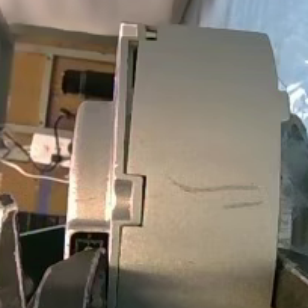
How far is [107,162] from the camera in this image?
0.105 m

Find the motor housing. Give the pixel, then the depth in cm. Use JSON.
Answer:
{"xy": [192, 286], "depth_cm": 9.0}

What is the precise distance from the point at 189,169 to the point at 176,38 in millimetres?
25

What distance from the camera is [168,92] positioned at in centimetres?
9.9

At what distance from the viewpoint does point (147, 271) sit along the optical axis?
90mm

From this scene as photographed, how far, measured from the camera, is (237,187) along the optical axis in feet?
0.304

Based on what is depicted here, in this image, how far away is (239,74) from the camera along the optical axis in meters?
0.101

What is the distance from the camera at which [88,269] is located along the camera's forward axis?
8.2 cm

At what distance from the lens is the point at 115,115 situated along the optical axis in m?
0.099

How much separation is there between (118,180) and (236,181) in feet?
0.059

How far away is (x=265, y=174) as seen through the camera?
9.4 centimetres

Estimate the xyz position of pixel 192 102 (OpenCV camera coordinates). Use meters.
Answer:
(0.006, -0.008, 0.098)

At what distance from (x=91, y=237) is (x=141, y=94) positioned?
26mm

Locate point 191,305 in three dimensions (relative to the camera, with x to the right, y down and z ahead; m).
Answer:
(0.006, 0.023, 0.091)

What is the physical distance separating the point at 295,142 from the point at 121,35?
0.036 metres
